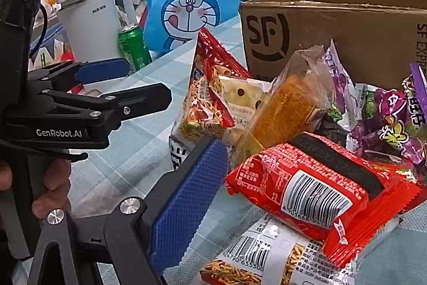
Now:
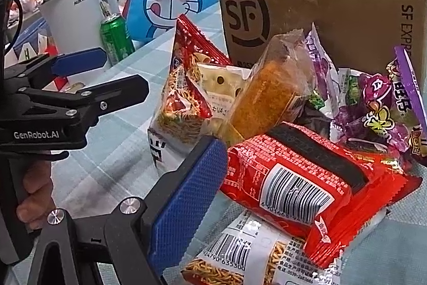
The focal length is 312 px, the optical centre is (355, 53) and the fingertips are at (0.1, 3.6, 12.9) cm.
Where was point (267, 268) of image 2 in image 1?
[284, 269]
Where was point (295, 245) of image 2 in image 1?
[313, 247]
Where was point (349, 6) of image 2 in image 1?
[367, 24]
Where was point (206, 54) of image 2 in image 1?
[227, 67]
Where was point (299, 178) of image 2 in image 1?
[320, 184]
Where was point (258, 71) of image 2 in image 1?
[280, 85]
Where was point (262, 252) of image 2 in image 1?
[281, 253]
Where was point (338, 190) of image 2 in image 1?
[356, 195]
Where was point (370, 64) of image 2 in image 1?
[386, 80]
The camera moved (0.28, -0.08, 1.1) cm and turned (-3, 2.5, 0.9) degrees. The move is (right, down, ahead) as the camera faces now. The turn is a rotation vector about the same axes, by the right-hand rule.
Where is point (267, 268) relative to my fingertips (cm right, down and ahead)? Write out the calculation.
In image 1: (284, 269)
Lens distortion: too large to triangulate
Depth ≈ 11.4 cm
Right of the camera ≈ -4.1 cm
Down from the camera ≈ 9.8 cm
From the fingertips = (right, down, depth) − fingertips = (-4.1, 9.8, 11.4) − (0.1, 3.6, 12.9) = (-4.2, 6.2, -1.5) cm
Is that point where the fingertips would close? no
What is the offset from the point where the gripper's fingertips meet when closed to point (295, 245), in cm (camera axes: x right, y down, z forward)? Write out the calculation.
In image 1: (313, 247)
Lens distortion: significant, but it mostly cancels in the depth
Corrected for the turn = (313, 247) rotated by (3, -2.5, -0.9) degrees = (303, 227)
Parallax in y = 227 − 245 = -18 px
Pixels from centre = 227 − 53 = 174 px
Depth = (focal length × move down − pixels from centre × move ahead) ÷ parallax = (312 × (-0.08) − 174 × 1.1) ÷ (-18) = (-24.96 − 191.4) ÷ (-18) = -216.36 ÷ (-18) = 12.0 cm
Right of the camera ≈ -2.7 cm
Down from the camera ≈ 8.6 cm
From the fingertips = (right, down, depth) − fingertips = (-2.7, 8.6, 12.0) − (0.1, 3.6, 12.9) = (-2.8, 5.0, -0.9) cm
Is that point where the fingertips would close? no
